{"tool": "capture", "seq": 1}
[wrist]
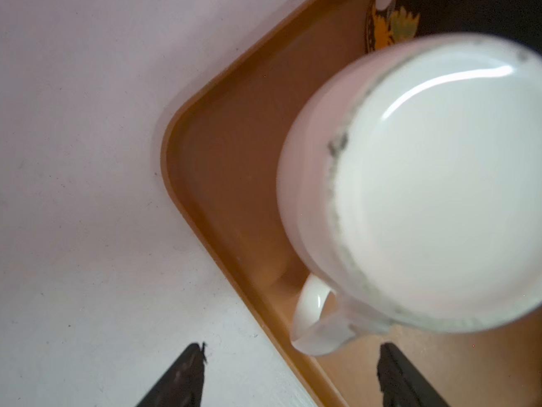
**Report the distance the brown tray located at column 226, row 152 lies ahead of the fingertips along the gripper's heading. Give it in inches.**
3.5 inches

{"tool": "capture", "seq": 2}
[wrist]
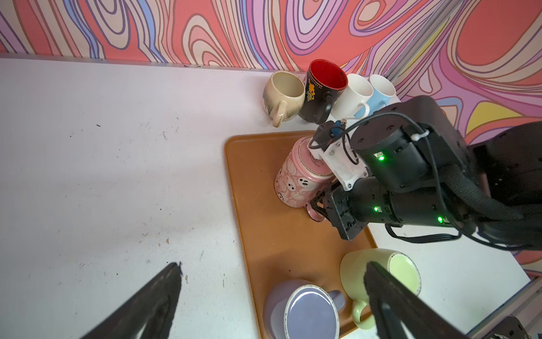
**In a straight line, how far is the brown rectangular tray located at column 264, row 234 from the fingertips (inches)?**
10.4 inches

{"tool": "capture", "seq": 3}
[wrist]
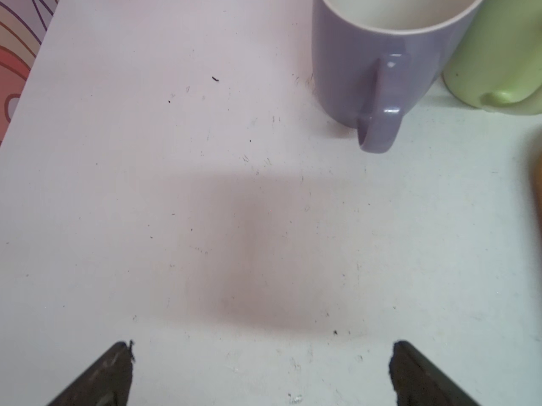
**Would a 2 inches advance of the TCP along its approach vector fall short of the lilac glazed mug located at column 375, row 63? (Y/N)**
Y

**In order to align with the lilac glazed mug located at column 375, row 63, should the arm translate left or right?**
right

